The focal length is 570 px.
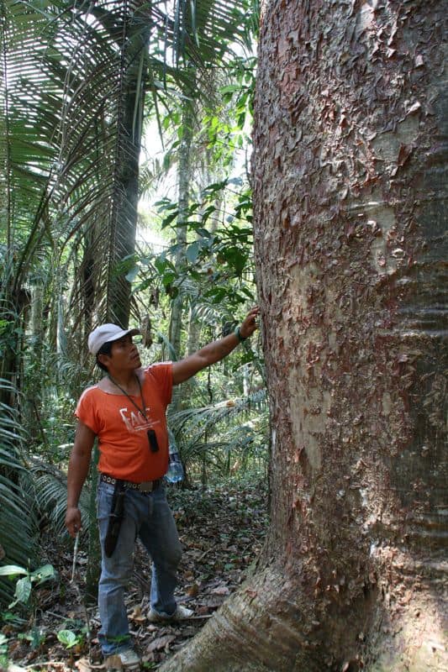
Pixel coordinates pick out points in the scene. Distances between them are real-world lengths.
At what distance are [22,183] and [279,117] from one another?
12.7ft

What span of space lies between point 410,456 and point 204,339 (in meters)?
12.8

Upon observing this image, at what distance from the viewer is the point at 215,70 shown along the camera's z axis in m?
5.48

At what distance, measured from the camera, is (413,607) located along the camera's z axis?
5.86 ft

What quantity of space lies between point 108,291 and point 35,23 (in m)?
2.59

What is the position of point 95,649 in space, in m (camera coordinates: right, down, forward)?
(-0.75, 1.84, 3.35)

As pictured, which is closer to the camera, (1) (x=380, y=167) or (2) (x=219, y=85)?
(1) (x=380, y=167)

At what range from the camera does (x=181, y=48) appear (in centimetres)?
397

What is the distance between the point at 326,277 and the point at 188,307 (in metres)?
5.77

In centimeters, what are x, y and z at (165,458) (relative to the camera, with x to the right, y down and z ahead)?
(-35, 73, 341)

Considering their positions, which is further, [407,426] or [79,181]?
[79,181]

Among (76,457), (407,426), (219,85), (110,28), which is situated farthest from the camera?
(219,85)

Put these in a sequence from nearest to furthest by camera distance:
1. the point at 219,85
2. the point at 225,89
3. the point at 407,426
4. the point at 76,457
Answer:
1. the point at 407,426
2. the point at 76,457
3. the point at 225,89
4. the point at 219,85

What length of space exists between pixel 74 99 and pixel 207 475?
5974mm

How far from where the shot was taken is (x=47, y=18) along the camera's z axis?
463 centimetres

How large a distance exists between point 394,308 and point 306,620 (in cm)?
115

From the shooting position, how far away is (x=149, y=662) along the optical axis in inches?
119

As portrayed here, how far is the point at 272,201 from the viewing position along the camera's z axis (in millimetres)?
2127

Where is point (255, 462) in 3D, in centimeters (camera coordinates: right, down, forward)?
(56, 230, 1038)

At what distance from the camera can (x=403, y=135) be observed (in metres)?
1.78

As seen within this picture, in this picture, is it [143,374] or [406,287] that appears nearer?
[406,287]

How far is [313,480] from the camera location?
6.56 ft

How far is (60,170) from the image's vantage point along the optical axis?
168 inches
